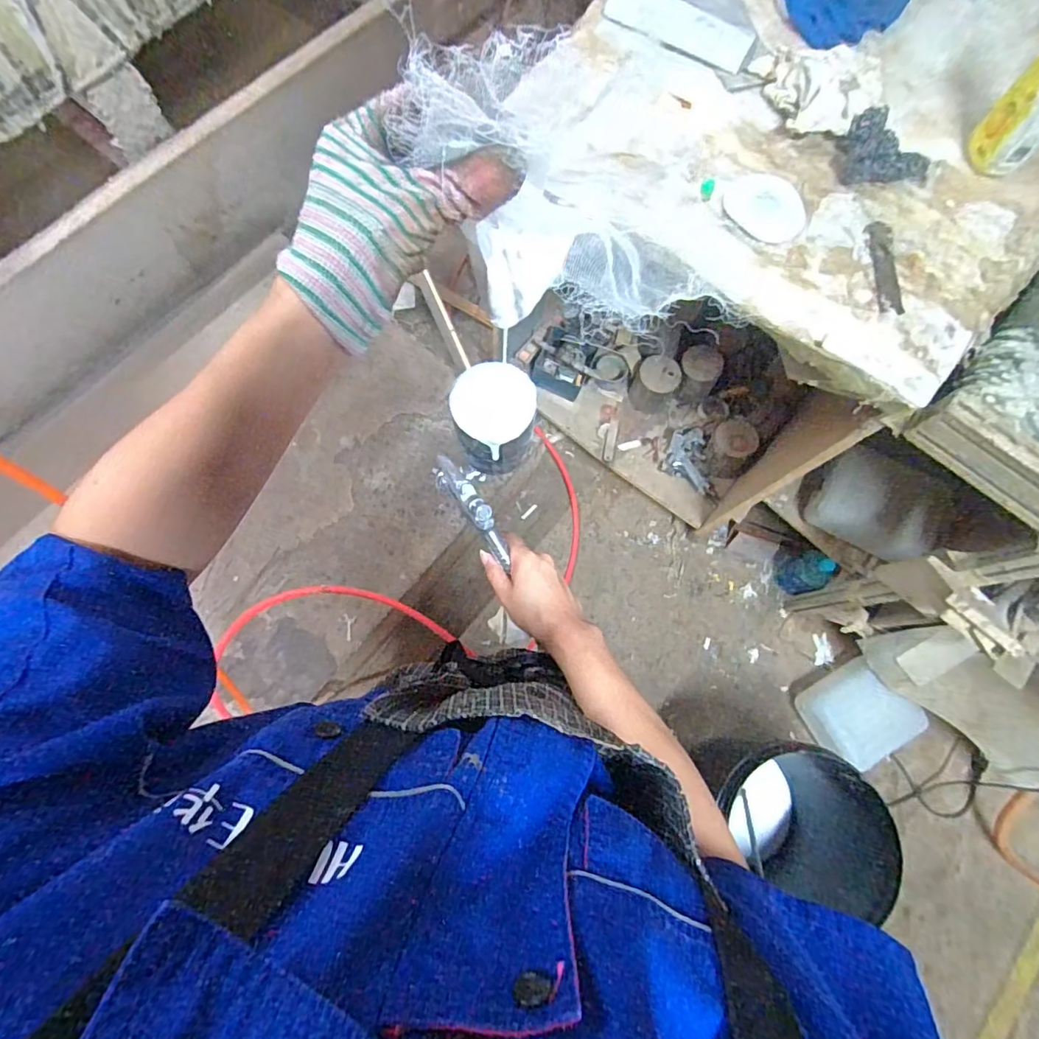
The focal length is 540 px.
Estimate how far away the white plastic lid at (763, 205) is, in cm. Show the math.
Opposite edges: (722, 209), (805, 209)
Actual size across the view ≈ 11.7 cm
Size in pixels = 805 - 722 = 83 px
Distance = focal length · actual size / size in pixels = 540 · 11.7 / 83 = 76.1 cm
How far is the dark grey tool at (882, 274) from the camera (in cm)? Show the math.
Opposite edges: (878, 221), (892, 312)
Actual size across the view ≈ 12.6 cm
Size in pixels = √((892 - 878)² + (312 - 221)²) = 92 px
Distance = focal length · actual size / size in pixels = 540 · 12.6 / 92 = 74.0 cm
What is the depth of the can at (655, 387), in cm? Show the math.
Opposite edges: (666, 356), (643, 413)
Actual size across the view ≈ 16.6 cm
Size in pixels = √((666 - 643)² + (413 - 356)²) = 61 px
Distance = focal length · actual size / size in pixels = 540 · 16.6 / 61 = 147.0 cm
